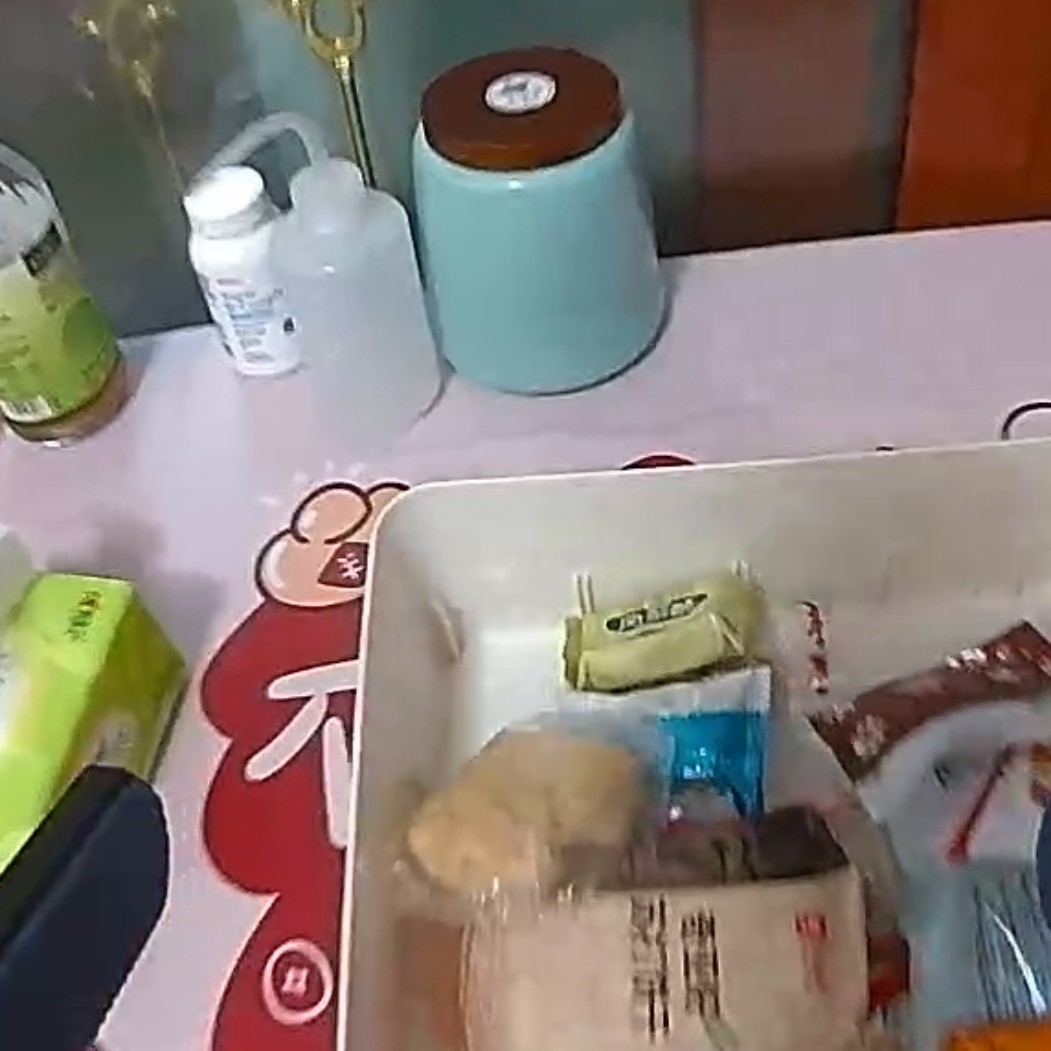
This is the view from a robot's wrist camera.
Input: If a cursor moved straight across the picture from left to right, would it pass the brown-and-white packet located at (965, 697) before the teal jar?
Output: No
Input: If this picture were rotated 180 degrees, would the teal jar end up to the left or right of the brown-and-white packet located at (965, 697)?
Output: Right
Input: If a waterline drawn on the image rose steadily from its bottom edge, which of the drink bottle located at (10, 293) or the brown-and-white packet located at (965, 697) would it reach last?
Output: The drink bottle
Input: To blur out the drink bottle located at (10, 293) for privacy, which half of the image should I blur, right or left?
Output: Left
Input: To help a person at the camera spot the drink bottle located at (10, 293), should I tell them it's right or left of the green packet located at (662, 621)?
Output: Left
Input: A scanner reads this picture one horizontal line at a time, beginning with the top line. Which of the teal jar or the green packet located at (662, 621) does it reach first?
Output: The teal jar
